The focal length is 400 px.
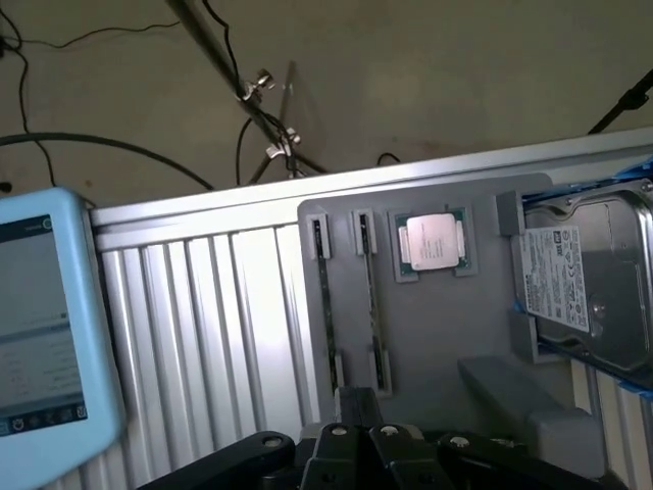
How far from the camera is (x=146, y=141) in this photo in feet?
3.877

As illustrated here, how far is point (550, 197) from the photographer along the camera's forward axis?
0.261m

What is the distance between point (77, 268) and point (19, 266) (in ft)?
0.159

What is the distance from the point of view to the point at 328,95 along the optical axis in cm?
116.8

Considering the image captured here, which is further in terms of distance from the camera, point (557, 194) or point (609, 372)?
point (557, 194)

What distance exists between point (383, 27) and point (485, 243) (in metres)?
1.066

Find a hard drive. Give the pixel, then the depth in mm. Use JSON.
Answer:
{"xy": [581, 287], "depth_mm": 229}

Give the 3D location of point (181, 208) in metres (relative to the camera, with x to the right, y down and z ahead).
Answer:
(-0.123, -0.035, 0.342)

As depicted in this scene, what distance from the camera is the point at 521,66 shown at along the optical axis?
3.777ft

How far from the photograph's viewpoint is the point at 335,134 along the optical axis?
116.5 cm

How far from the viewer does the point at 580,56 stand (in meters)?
1.144

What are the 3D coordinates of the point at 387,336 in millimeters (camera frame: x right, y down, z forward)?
(50, 70, 327)

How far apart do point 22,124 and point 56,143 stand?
12.3 centimetres

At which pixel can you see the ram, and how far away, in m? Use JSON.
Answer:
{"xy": [328, 306], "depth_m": 0.324}

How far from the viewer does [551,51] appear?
1148 mm

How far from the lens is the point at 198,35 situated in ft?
1.158

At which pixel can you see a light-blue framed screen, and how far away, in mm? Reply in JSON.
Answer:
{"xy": [42, 306], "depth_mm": 313}

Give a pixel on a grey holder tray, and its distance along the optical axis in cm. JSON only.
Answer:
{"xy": [439, 336], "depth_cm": 32.5}

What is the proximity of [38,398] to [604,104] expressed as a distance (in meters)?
1.418

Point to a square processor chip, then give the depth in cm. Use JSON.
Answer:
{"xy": [433, 243], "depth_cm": 31.2}
